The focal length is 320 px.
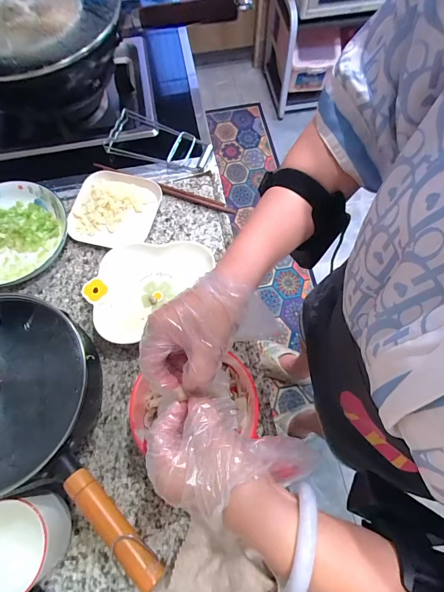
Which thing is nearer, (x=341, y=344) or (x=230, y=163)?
(x=341, y=344)

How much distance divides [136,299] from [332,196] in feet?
1.000

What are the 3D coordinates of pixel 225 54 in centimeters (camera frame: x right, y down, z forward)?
(2.3, -139.4, 186.5)

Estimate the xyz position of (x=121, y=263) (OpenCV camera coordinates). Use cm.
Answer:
(-15.0, -4.9, 48.0)

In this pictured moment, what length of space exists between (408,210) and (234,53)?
2158mm

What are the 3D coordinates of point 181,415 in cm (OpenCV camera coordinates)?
(-3.5, 10.3, 28.1)

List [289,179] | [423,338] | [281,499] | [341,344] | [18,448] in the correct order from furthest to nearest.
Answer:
[341,344] → [18,448] → [289,179] → [281,499] → [423,338]

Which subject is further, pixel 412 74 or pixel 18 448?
pixel 18 448

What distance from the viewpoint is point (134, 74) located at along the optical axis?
0.736 metres

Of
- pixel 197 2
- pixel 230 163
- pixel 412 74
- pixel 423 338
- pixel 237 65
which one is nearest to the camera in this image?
pixel 423 338

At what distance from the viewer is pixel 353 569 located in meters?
0.200

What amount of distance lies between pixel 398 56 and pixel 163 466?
0.320 metres

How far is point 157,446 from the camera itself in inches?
10.07

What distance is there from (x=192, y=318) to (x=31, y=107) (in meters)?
0.539

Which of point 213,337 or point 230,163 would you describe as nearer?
point 213,337

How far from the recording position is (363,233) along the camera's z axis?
231 millimetres

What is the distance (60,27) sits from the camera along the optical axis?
472mm

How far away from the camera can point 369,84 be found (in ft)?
0.811

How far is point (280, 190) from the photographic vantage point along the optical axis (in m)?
0.291

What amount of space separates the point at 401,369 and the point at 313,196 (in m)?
0.173

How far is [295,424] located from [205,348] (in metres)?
0.902

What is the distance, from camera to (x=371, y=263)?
0.221 metres

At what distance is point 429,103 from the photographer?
0.201m
